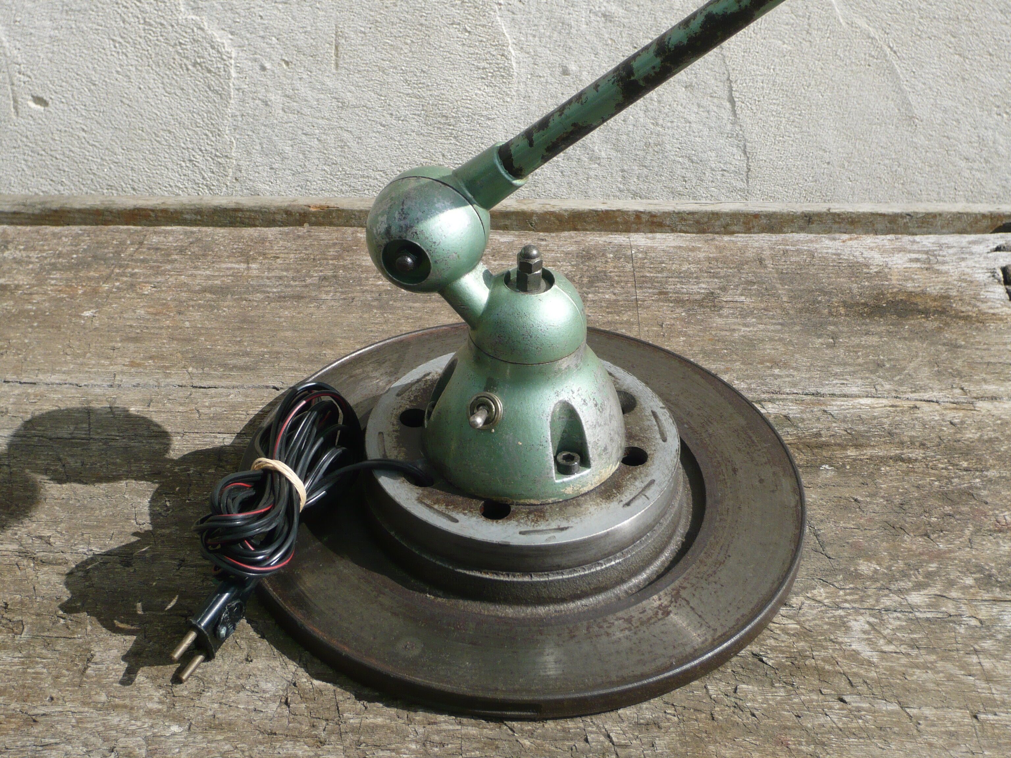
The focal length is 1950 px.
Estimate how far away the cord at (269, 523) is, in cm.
107.9
